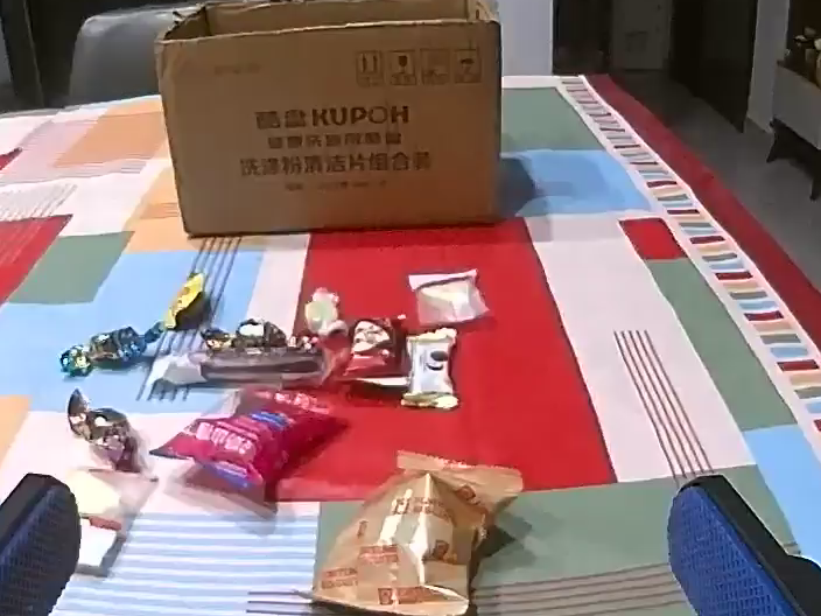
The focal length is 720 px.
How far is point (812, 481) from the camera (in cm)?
27.9
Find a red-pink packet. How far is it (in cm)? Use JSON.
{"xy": [248, 442], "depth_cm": 29.8}
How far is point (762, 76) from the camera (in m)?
2.518
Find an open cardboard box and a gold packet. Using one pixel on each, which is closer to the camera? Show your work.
Open cardboard box: pixel (330, 121), depth: about 47.6 cm
Gold packet: pixel (423, 536), depth: about 24.1 cm
Comparison: 24.1 < 47.6
Answer: gold packet
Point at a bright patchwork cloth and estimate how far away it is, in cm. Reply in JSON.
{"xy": [598, 396], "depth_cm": 34.9}
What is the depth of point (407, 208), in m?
0.510
